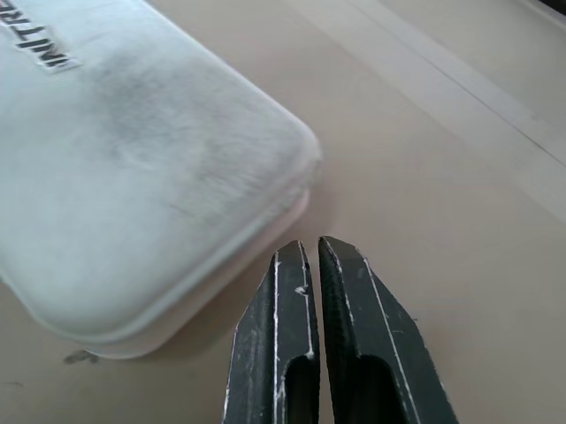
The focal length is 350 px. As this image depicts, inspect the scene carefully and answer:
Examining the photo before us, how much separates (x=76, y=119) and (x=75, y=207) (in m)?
0.031

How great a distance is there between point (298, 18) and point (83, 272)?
0.592 feet

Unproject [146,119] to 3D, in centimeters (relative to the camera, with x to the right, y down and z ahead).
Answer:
(-4.0, -2.8, 10.6)

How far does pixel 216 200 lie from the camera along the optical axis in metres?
0.095

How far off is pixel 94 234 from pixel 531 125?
207mm

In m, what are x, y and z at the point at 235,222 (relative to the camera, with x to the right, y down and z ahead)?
(-0.011, 0.003, 0.094)

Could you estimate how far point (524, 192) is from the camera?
154 mm

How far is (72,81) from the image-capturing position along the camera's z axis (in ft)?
0.366

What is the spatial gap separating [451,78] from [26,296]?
213 millimetres

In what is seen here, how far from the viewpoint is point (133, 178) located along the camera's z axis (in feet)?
0.311

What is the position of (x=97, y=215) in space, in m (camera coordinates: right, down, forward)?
(-0.047, 0.001, 0.090)

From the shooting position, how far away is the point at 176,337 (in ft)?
0.326

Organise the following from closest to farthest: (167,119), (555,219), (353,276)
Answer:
(353,276)
(167,119)
(555,219)

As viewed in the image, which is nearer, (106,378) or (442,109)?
(106,378)

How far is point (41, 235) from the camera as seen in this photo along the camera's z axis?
0.086m

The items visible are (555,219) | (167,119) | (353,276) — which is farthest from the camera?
(555,219)

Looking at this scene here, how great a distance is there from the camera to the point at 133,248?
86 millimetres

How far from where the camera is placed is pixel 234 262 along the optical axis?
0.330 ft

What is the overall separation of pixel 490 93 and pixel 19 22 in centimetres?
21.9

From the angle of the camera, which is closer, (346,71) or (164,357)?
(164,357)

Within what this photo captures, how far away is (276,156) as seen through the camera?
4.12 inches
